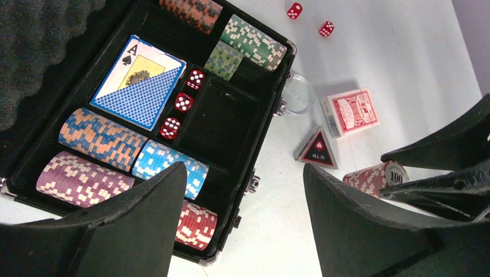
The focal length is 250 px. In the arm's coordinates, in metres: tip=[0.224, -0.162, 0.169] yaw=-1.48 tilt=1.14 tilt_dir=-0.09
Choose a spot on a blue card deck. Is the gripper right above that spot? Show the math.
Blue card deck: at (138, 81)
Spot straight below the gripper: (203, 179)
Gap right in the image ≈ -0.070 m
Gap up in the image ≈ 0.105 m
Image right, in the arm's axes = (cos(yaw), sin(yaw)) = (cos(-1.48), sin(-1.48)) = (0.091, -0.996)
Image up, in the arm's axes = (-sin(yaw), cos(yaw)) = (0.996, 0.091)
Move = gap right · image right + gap up · image up = -0.070 · (0.091, -0.996) + 0.105 · (0.996, 0.091) = (0.098, 0.079) m
Goal = tip + move = (0.224, -0.162) + (0.098, 0.079) = (0.322, -0.083) m
Length of the move = √(0.098² + 0.079²) = 0.126 m
Lined up (within 0.02 m)? 0.126 ≥ 0.02, so no
